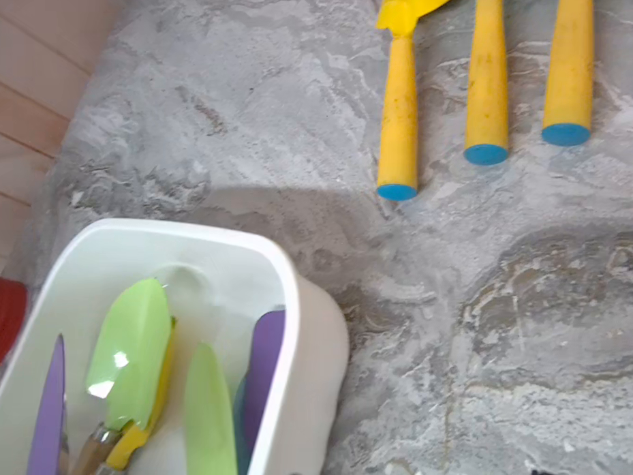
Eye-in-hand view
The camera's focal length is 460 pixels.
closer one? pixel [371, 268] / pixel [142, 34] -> pixel [371, 268]
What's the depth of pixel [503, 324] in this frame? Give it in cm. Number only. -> 22.3
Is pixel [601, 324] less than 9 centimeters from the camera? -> Nope.
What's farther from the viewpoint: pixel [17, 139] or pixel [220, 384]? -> pixel [17, 139]
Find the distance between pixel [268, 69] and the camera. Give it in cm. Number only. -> 43.8
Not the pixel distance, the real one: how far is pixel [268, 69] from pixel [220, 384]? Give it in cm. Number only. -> 26.9
